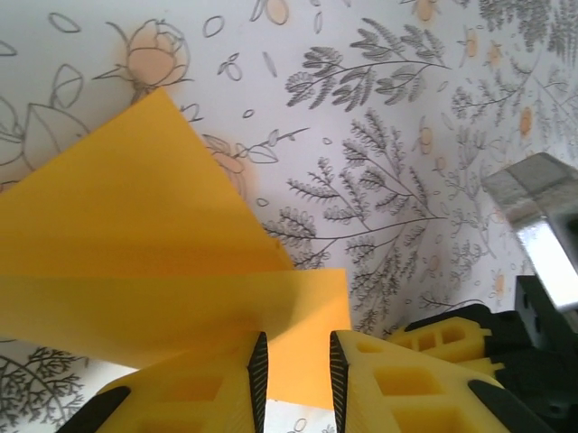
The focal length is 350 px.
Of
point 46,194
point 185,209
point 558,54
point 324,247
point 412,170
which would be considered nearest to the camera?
point 46,194

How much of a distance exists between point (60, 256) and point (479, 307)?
162 mm

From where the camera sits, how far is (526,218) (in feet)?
0.325

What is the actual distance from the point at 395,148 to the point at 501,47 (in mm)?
126

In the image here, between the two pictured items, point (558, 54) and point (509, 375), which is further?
point (558, 54)

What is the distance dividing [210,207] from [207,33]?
0.172 feet

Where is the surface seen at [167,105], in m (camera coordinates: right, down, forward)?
(-0.035, -0.031, 0.097)

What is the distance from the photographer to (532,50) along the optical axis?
0.814 ft

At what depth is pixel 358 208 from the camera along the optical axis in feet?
0.503

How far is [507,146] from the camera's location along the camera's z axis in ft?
0.780

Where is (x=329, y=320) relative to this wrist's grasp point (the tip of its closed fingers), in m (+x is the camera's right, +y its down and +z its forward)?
(0.013, 0.008, 0.049)

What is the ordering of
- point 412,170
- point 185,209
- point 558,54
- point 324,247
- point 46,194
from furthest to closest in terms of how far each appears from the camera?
point 558,54 > point 412,170 > point 324,247 > point 185,209 > point 46,194

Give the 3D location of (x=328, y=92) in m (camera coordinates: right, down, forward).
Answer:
(0.014, -0.048, 0.136)

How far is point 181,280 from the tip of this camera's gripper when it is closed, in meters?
0.038

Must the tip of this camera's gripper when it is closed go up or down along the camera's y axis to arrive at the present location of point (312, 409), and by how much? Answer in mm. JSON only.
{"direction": "down", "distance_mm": 48}

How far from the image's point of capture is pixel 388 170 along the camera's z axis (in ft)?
0.535

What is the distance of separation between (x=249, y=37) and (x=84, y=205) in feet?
0.237

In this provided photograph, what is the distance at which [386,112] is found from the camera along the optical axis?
158 millimetres

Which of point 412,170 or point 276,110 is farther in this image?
point 412,170

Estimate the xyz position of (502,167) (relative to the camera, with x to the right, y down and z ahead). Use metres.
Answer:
(0.143, -0.034, 0.237)

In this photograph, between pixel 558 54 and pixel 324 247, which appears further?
pixel 558 54

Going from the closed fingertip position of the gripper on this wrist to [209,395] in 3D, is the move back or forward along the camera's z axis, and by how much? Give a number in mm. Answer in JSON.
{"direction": "back", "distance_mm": 28}

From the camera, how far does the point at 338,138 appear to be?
0.142 metres

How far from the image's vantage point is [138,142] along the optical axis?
9.3cm

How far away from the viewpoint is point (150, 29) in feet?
0.312

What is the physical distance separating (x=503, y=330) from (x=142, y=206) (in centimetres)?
14.4
